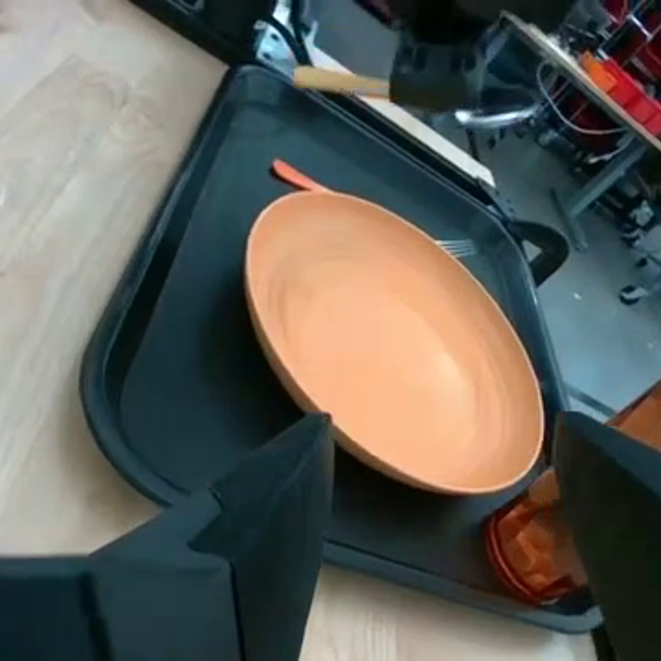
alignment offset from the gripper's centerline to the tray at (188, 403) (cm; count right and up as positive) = (-10.8, -8.0)
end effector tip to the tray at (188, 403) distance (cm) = 21.6
